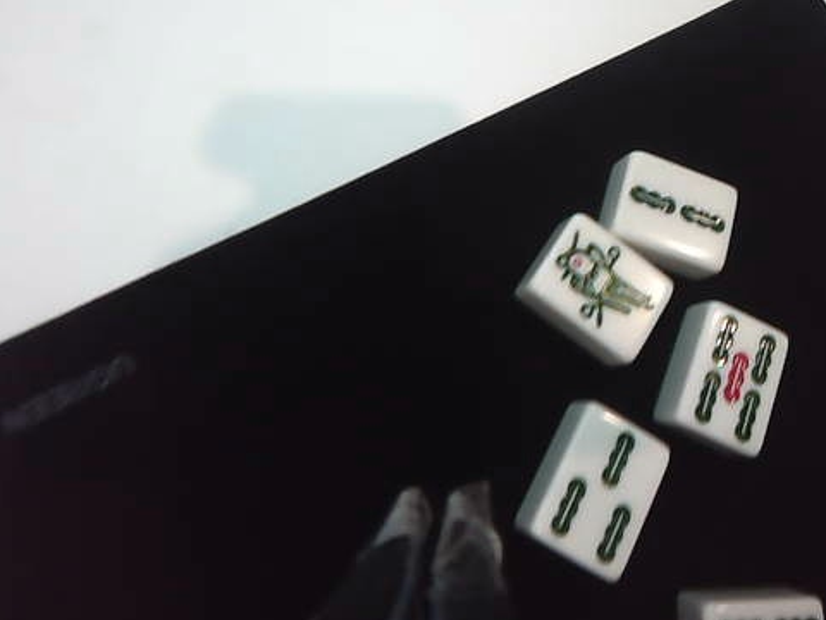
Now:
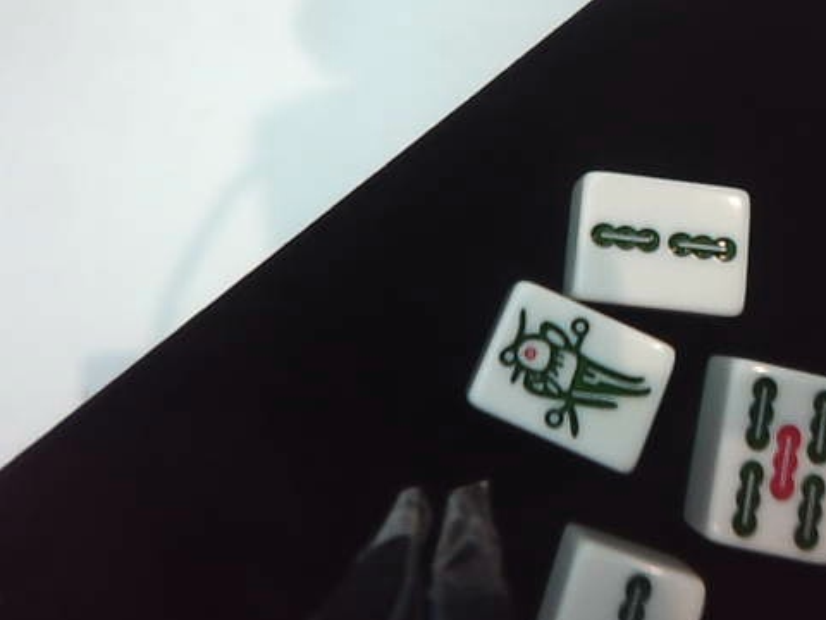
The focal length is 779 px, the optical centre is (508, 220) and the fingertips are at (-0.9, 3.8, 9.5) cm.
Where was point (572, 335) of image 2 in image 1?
[608, 257]
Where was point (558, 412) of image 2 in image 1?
[590, 307]
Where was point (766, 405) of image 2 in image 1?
[729, 335]
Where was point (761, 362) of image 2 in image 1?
[729, 305]
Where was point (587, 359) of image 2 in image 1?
[615, 275]
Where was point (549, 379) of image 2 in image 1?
[588, 283]
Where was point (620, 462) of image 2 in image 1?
[626, 353]
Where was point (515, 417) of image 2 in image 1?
[559, 305]
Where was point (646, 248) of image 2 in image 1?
[665, 210]
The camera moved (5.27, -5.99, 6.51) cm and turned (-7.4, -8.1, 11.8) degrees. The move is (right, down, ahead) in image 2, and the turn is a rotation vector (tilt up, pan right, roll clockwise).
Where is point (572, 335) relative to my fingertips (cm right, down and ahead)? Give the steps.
In image 1: (608, 257)
Lens distortion: small
Corrected for the turn = (608, 257) rotated by (7.4, 8.1, -11.8) degrees = (718, 123)
Disparity in y = 123 − 335 = -212 px
Pixels from centre = 123 − 220 = -97 px
Depth = (focal length × move down − pixels from centre × move ahead) / disparity = (779 × (-5.99) − (-97) × 6.51) / (-212) = (-4666.21 − (-631.47)) / (-212) = -4034.74 / (-212) = 19.0 cm
Right of the camera = (x − centre x) × depth / focal length = (572 − 508) × 19.0 / 779 = 1.6 cm
Down from the camera = (y − centre y) × depth / focal length = (335 − 220) × 19.0 / 779 = 2.8 cm
From the fingertips = (right, down, depth) − fingertips = (1.6, 2.8, 19.0) − (-0.9, 3.8, 9.5) = (2.5, -1.0, 9.5) cm
Would the fingertips close on that exact spot? no
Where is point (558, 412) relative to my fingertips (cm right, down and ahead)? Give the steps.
In image 1: (590, 307)
Lens distortion: small
Corrected for the turn = (590, 307) rotated by (7.4, 8.1, -11.8) degrees = (709, 177)
Disparity in y = 177 − 412 = -235 px
Pixels from centre = 177 − 220 = -43 px
Depth = (focal length × move down − pixels from centre × move ahead) / disparity = (779 × (-5.99) − (-43) × 6.51) / (-235) = (-4666.21 − (-279.93)) / (-235) = -4386.28 / (-235) = 18.7 cm
Right of the camera = (x − centre x) × depth / focal length = (558 − 508) × 18.7 / 779 = 1.2 cm
Down from the camera = (y − centre y) × depth / focal length = (412 − 220) × 18.7 / 779 = 4.6 cm
From the fingertips = (right, down, depth) − fingertips = (1.2, 4.6, 18.7) − (-0.9, 3.8, 9.5) = (2.1, 0.8, 9.2) cm
Would the fingertips close on that exact spot? no
